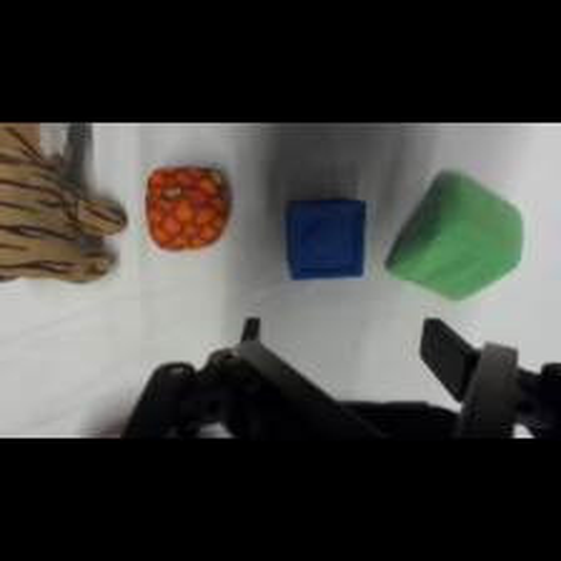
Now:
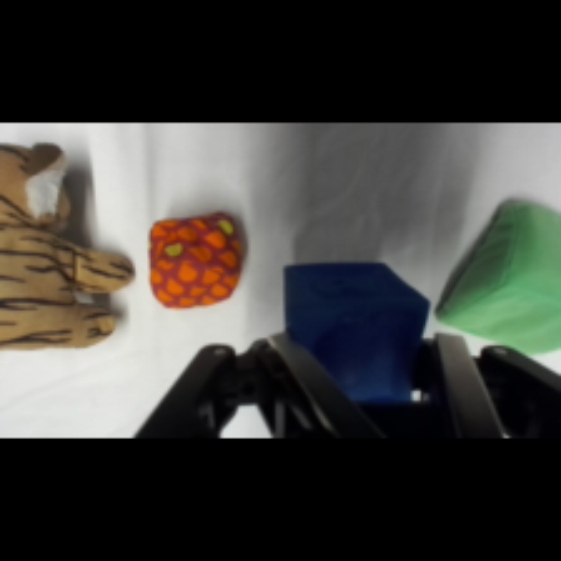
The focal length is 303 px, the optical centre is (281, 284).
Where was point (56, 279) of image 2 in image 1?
[62, 215]
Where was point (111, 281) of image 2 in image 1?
[108, 225]
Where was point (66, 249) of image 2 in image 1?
[70, 190]
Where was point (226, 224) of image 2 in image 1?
[216, 175]
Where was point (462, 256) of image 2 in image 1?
[407, 217]
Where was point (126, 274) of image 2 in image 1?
[121, 220]
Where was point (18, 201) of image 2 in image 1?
[32, 140]
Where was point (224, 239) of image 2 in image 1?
[215, 187]
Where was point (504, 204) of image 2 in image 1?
[440, 174]
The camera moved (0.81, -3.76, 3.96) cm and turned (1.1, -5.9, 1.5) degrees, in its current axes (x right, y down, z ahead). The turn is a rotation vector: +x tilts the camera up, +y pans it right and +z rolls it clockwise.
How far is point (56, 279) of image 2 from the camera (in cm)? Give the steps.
In image 1: (62, 215)
Lens distortion: small
Corrected for the turn = (62, 215) rotated by (-1.1, 5.9, -1.5) degrees = (106, 230)
Parallax in x = 106 - 56 = 50 px
Pixels from centre = 106 - 281 = -175 px
Depth = (focal length * move right - pixels from centre * move ahead) / parallax = (303 * 0.81 - (-175) * 3.96) / 50 = (245.43 - (-693)) / 50 = 938.43 / 50 = 18.8 cm
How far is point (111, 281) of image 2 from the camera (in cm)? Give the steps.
In image 1: (108, 225)
Lens distortion: small
Corrected for the turn = (108, 225) rotated by (-1.1, 5.9, -1.5) degrees = (146, 238)
Parallax in y = 238 - 281 = -43 px
Pixels from centre = 238 - 284 = -46 px
Depth = (focal length * move down - pixels from centre * move ahead) / parallax = (303 * (-3.76) - (-46) * 3.96) / (-43) = (-1139.28 - (-182.16)) / (-43) = -957.12 / (-43) = 22.3 cm
